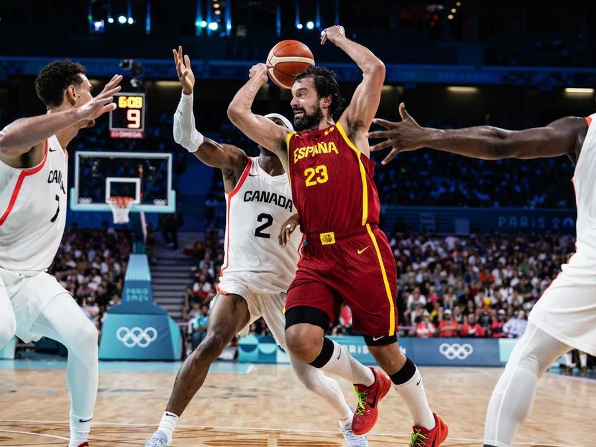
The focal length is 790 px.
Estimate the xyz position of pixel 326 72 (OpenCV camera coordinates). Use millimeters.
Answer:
(192, -1028, 5404)

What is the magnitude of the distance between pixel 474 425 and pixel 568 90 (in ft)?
92.0

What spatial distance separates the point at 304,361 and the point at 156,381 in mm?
7261

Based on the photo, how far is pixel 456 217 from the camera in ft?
89.2

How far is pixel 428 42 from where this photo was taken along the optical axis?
3062 centimetres

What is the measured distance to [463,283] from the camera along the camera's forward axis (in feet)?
69.7

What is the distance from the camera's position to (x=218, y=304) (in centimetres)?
565

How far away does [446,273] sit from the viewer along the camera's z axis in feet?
72.8

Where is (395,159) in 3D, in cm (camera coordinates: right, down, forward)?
(357, -232, 2896)

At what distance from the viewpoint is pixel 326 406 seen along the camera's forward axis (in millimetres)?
8801

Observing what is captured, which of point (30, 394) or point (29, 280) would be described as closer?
point (29, 280)

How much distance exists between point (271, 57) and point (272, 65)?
94 mm

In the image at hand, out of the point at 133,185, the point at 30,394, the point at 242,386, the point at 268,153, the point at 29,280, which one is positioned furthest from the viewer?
the point at 133,185

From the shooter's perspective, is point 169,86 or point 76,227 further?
point 169,86

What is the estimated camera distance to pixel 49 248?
495 cm

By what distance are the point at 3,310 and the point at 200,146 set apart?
1902mm

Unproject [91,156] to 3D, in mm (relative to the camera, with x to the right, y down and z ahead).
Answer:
(-3963, -1285, 15326)

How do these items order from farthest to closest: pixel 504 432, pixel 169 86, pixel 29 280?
1. pixel 169 86
2. pixel 29 280
3. pixel 504 432

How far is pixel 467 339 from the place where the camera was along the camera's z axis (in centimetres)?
1811

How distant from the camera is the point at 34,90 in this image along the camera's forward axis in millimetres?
32717

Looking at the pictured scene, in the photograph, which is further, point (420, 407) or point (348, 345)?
point (348, 345)

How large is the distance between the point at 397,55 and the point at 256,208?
2483 cm

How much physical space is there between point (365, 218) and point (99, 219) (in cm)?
2217
